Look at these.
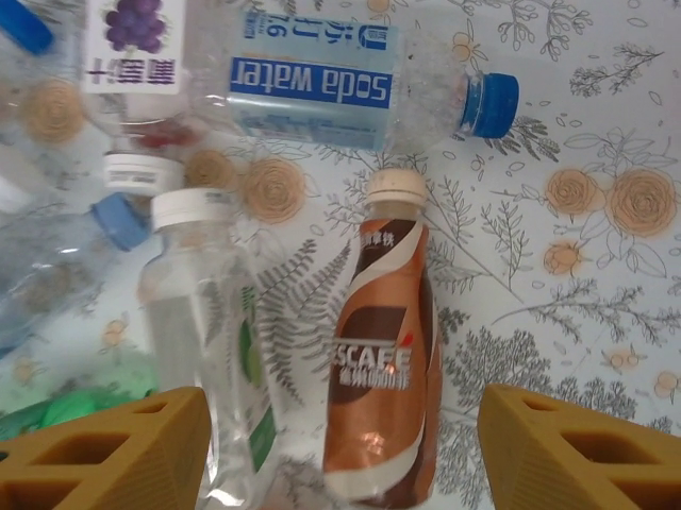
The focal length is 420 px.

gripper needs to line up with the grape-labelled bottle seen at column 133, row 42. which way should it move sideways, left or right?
left
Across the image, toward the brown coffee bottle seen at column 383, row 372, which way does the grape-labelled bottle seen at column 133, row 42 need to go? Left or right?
right
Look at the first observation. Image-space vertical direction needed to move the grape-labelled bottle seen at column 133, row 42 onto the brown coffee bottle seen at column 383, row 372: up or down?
down
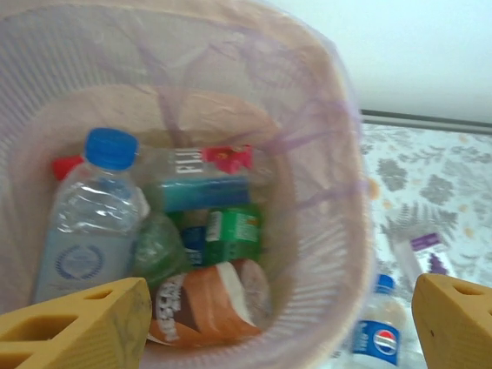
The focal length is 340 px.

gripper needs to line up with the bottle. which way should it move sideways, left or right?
left
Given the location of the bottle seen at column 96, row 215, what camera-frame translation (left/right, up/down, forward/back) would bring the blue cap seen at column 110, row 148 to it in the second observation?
left by 1.4cm / down by 4.6cm / forward by 0.8cm
